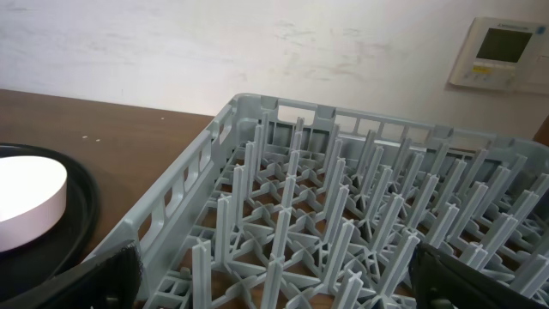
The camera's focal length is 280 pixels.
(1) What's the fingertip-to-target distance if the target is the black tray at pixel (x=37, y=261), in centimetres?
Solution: approx 29.3 centimetres
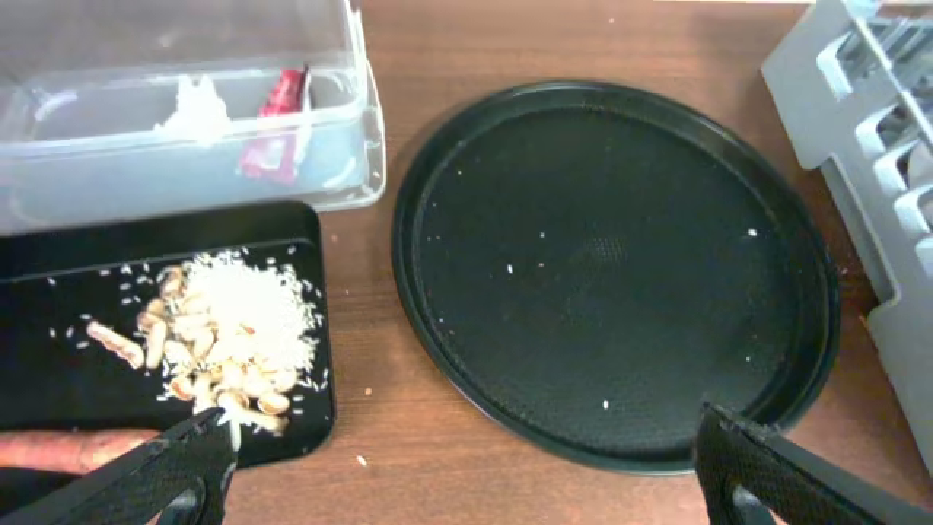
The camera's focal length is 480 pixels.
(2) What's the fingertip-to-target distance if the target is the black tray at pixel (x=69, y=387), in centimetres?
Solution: approx 35.2 centimetres
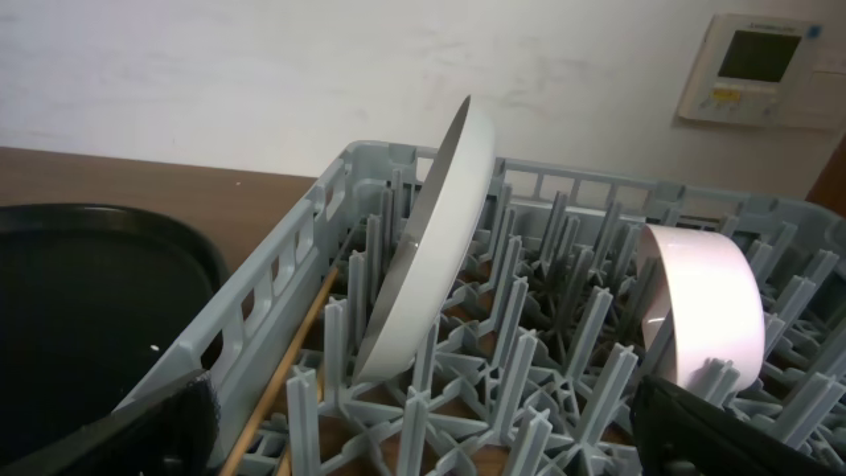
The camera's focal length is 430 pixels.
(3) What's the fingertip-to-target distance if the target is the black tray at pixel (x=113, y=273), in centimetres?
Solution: approx 40.1 centimetres
